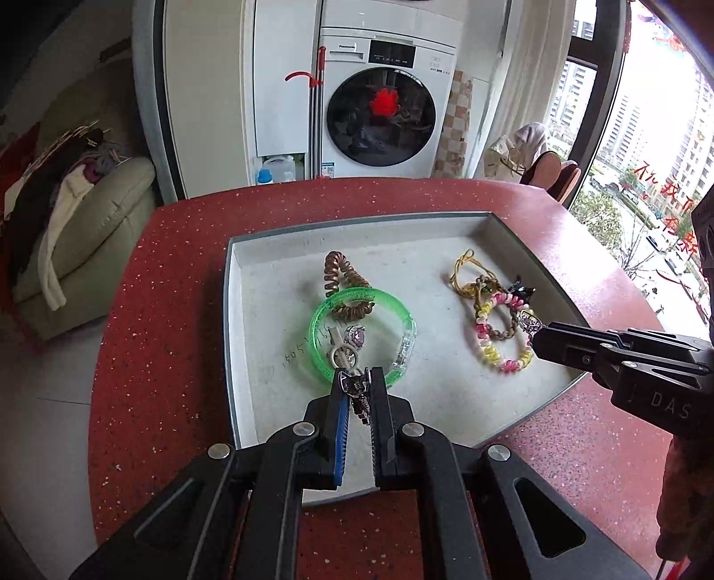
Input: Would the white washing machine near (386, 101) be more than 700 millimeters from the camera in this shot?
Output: Yes
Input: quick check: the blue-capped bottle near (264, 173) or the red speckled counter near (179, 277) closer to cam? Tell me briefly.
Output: Looks like the red speckled counter.
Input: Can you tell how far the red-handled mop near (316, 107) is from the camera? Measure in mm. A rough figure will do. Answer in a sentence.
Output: It's roughly 779 millimeters from the lens.
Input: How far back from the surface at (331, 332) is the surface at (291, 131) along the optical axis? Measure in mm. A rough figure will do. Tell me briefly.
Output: 817 millimeters.
